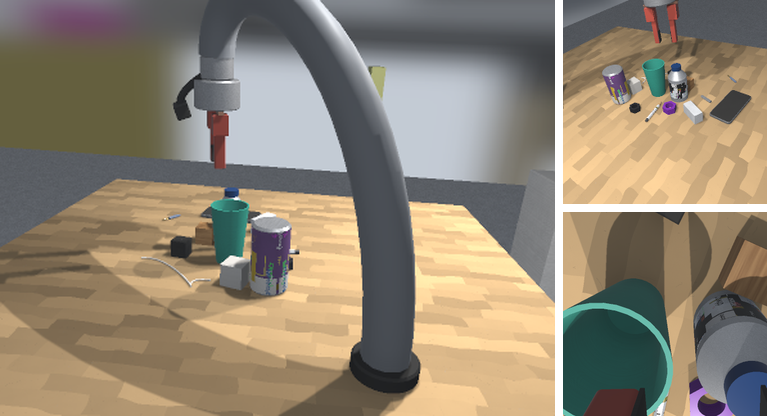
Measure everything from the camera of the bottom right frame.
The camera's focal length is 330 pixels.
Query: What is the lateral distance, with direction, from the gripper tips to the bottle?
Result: Right by 2.0 centimeters
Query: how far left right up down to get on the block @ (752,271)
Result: Right by 3.8 centimeters, up by 2.1 centimeters
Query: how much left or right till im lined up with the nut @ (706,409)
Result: Right by 0.5 centimeters
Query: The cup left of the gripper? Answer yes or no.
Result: Yes
